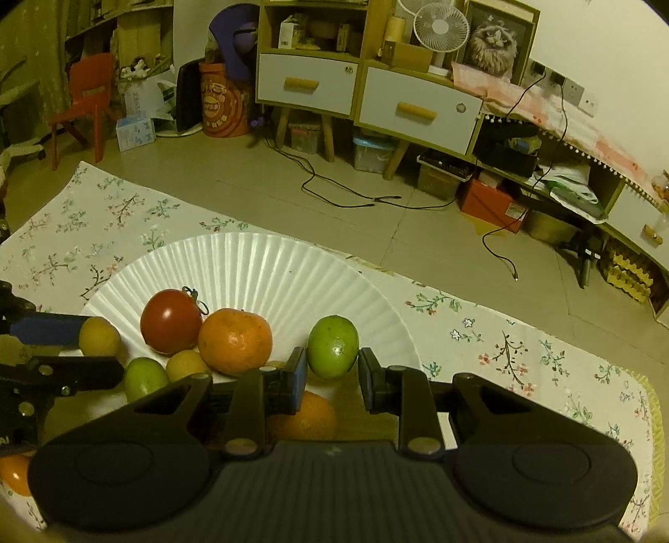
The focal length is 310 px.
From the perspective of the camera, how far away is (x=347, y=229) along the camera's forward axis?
84.8 cm

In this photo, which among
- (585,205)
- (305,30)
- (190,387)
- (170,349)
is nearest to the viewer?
(190,387)

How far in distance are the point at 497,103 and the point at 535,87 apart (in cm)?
31.9

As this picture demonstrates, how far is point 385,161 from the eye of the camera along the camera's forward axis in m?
1.020

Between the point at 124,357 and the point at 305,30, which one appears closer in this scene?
the point at 124,357

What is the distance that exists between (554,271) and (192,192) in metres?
1.218

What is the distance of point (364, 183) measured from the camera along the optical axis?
101.2 centimetres

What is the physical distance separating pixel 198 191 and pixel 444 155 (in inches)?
31.88

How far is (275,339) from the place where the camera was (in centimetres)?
19.5

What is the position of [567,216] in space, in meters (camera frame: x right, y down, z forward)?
(0.813, -0.234, 0.829)

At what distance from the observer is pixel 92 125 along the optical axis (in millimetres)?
1243

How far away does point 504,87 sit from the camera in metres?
0.700

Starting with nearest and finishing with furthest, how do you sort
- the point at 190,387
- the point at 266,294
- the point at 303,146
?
the point at 190,387 < the point at 266,294 < the point at 303,146

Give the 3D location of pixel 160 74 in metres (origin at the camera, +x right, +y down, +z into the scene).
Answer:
(-0.822, -1.009, 1.066)

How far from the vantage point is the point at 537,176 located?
30.80 inches

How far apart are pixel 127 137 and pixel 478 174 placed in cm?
144.1

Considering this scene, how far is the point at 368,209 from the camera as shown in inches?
36.27

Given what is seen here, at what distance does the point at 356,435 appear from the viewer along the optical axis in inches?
5.89

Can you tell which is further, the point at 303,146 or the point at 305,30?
the point at 303,146

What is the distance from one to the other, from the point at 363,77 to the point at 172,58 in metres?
1.199

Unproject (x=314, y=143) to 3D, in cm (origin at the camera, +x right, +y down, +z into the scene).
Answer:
(-6.7, -52.9, 108.4)

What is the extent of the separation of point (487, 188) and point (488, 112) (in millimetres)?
256
